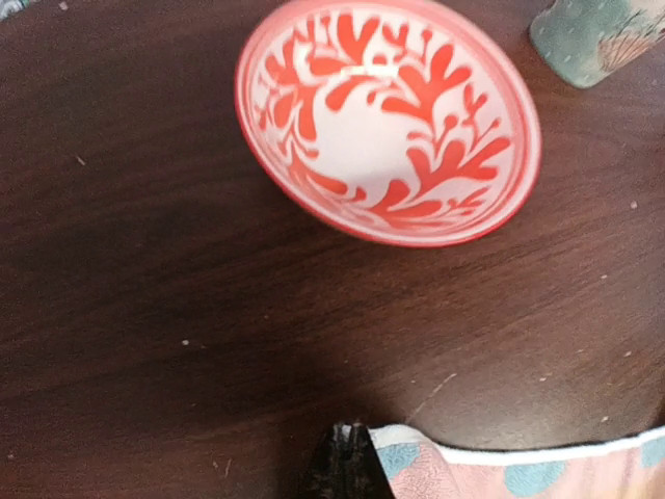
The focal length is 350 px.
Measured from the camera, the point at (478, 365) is 16 cm away.
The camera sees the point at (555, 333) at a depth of 17 cm.
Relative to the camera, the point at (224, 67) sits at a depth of 17 cm.
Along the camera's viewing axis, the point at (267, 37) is 11 cm out.
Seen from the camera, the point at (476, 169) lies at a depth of 14 cm.
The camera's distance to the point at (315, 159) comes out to 14 cm.
